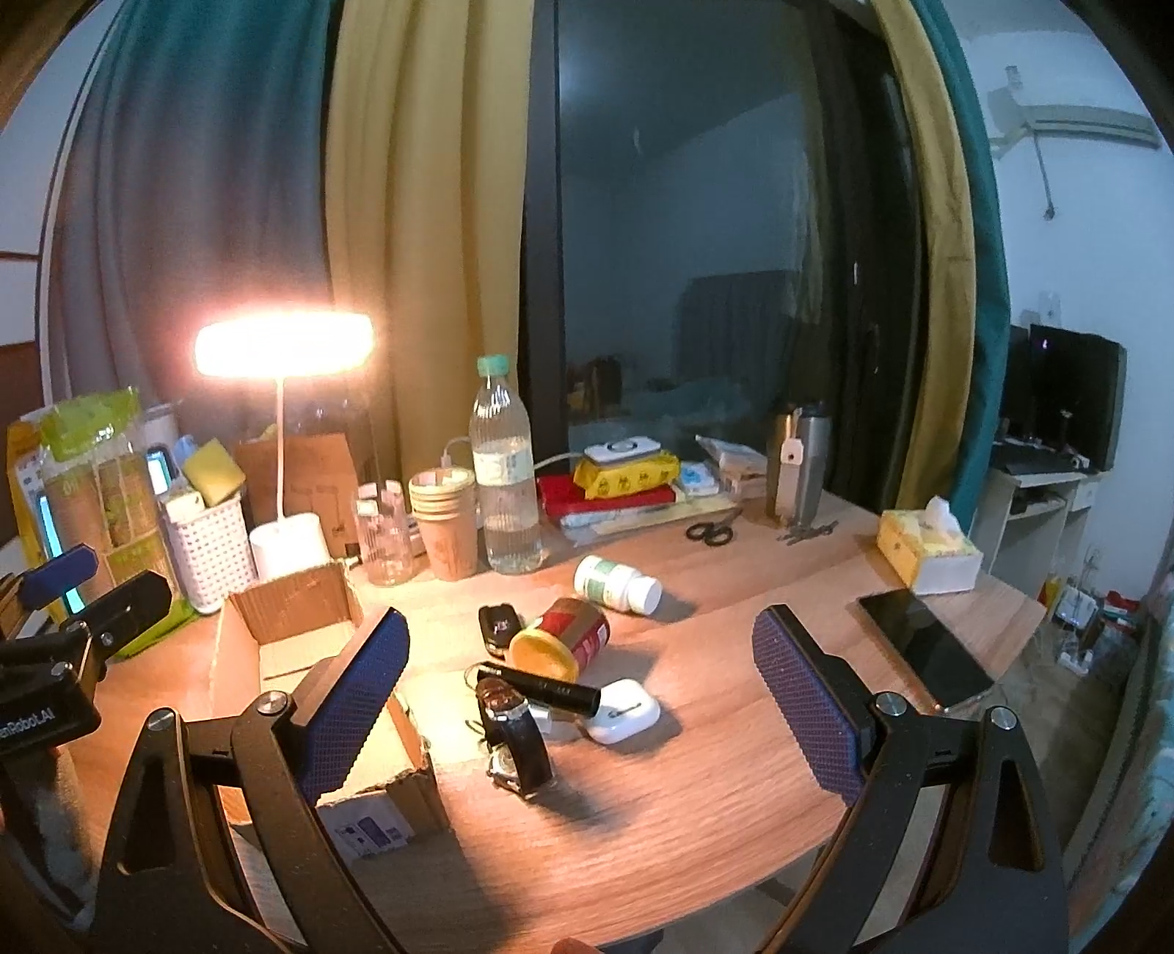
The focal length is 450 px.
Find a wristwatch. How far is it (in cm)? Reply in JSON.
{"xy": [514, 734], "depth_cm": 21.8}
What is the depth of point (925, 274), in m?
0.792
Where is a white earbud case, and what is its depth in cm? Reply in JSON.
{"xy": [622, 710], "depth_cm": 27.2}
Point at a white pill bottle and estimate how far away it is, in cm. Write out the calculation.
Location: (615, 584)
Edges: (574, 572), (659, 601)
Span in pixels = √((659 − 574)² + (601 − 572)²) = 90 px
True span ≈ 8.4 cm
Depth = focal length × true span / span in pixels = 450 × 8.4 / 90 = 42.0 cm
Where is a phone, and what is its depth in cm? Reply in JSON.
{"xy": [925, 646], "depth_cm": 28.4}
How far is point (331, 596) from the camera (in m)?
0.375
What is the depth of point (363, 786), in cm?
21.8
